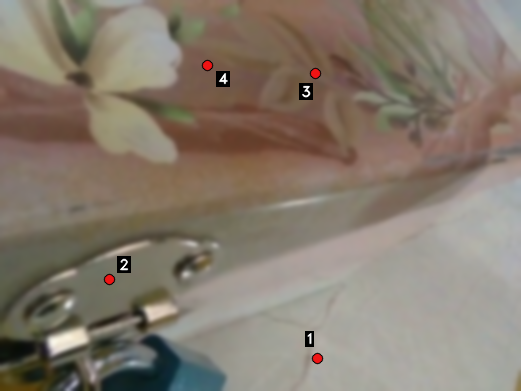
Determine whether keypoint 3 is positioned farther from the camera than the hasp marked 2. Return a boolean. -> True
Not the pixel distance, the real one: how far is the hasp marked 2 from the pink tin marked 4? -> 3.1 cm.
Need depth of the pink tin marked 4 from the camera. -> 7.4 cm.
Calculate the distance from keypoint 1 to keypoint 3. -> 10.0 cm.
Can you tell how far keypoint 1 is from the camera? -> 16.0 cm.
